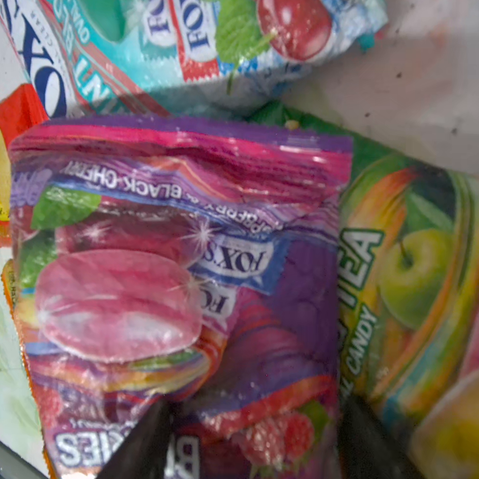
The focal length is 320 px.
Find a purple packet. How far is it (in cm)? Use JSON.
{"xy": [178, 251], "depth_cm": 8.1}
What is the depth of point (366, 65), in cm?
10.7
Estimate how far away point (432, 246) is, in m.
0.08
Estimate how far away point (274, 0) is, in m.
0.09
